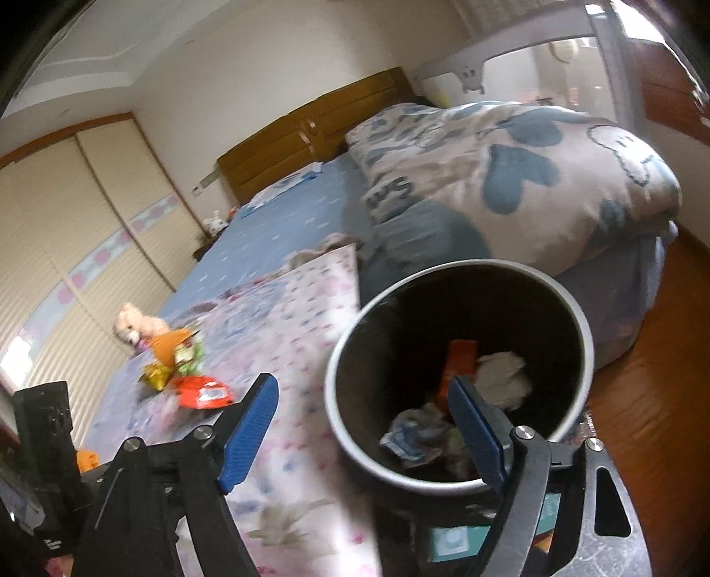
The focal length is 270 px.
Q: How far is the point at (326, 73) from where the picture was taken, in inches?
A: Around 64.0 in.
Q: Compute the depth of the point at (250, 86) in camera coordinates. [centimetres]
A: Estimated at 162.6 cm.
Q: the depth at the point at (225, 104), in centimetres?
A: It's about 169.8 cm away.
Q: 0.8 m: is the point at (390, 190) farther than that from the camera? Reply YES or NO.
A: NO.
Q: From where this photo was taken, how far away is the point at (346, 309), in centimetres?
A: That's 33.2 cm.
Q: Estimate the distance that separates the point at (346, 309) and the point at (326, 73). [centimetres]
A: roughly 230.1 cm
